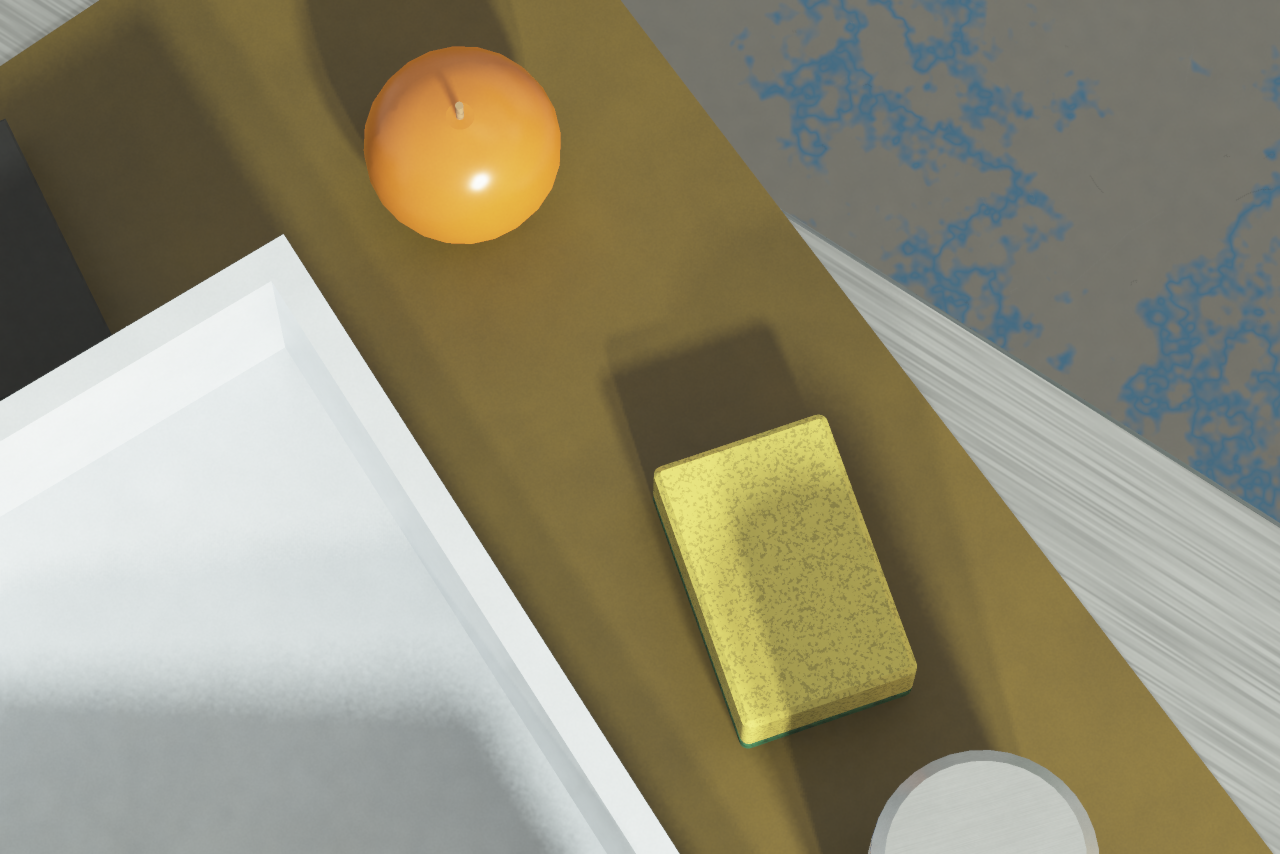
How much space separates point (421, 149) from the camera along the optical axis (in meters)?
1.63

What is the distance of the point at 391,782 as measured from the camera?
1633 mm

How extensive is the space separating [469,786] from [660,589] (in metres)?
0.09

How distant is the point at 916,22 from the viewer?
2409 millimetres

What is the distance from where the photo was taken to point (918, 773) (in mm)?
1517

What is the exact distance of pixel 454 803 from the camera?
163.2cm

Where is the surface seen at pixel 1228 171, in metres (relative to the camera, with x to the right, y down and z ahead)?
(0.267, -0.116, 2.391)

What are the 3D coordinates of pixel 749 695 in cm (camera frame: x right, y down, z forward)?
(3.3, 8.2, 161.1)

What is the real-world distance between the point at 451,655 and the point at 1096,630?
0.662 feet

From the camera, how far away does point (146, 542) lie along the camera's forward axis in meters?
1.65

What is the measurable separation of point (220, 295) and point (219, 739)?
0.465ft

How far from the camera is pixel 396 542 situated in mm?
1653

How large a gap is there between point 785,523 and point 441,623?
113 mm

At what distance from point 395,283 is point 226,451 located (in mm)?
77

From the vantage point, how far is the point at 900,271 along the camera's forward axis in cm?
237.7

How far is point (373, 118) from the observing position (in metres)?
1.65

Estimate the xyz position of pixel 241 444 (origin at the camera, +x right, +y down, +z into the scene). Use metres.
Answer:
(-0.126, 0.006, 1.662)

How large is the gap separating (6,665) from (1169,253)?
871mm
